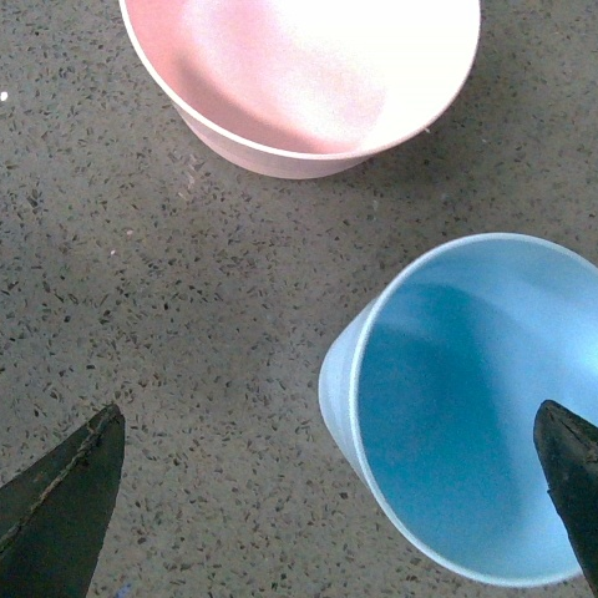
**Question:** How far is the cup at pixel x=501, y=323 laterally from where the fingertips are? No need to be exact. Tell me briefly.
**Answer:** Roughly 6cm right.

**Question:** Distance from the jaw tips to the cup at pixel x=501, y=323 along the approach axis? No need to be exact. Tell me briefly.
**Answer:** Around 5cm to go.

